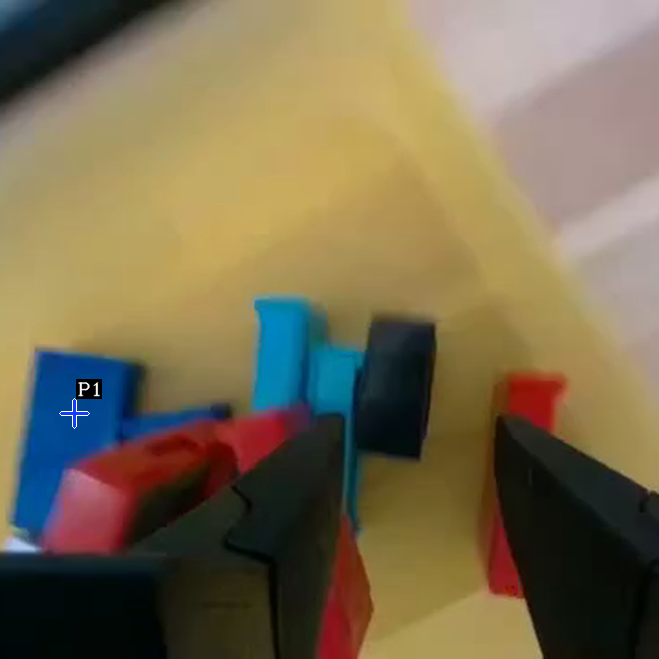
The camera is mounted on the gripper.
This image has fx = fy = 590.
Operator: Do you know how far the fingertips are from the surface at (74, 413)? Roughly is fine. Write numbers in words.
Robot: fourteen centimetres
